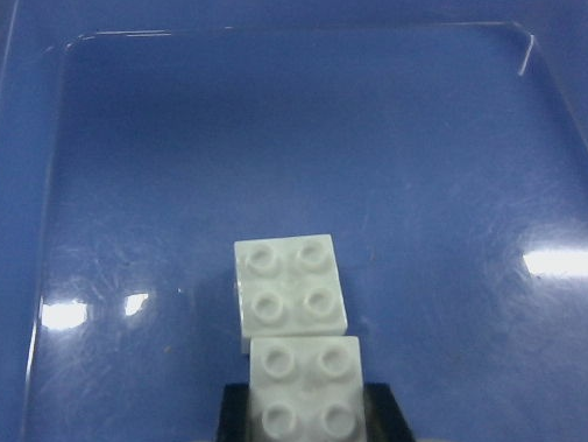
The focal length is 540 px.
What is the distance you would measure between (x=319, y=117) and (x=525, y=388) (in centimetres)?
12.7

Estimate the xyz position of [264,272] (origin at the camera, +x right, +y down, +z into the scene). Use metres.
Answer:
(-0.009, 0.016, 0.168)

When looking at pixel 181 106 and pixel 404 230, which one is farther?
pixel 181 106

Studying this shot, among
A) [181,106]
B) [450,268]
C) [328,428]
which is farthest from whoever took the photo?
[181,106]

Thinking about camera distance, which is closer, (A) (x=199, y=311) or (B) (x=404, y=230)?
(A) (x=199, y=311)

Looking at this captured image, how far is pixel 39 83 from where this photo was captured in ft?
0.69

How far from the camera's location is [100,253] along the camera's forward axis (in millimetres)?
188

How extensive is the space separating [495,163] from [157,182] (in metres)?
0.14

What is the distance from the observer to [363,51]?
247mm

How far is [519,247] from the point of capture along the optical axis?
20.3 centimetres

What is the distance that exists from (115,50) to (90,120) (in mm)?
40

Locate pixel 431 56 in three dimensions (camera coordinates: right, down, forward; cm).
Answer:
(6.3, -7.5, 24.9)

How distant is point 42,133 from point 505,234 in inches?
7.15

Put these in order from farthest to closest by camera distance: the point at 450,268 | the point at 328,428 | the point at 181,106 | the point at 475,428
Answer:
1. the point at 181,106
2. the point at 450,268
3. the point at 475,428
4. the point at 328,428

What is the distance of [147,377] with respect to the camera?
0.554 ft

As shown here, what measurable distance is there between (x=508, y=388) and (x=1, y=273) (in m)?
0.17

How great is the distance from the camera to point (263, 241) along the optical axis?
0.17 metres

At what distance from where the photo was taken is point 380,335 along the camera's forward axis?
0.598 feet

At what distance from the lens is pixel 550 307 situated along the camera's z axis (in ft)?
0.63

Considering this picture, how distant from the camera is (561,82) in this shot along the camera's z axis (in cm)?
24.6

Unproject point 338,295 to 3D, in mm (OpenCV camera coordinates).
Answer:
(14, 23, 166)

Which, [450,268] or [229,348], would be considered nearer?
[229,348]

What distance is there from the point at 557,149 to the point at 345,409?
0.15 meters
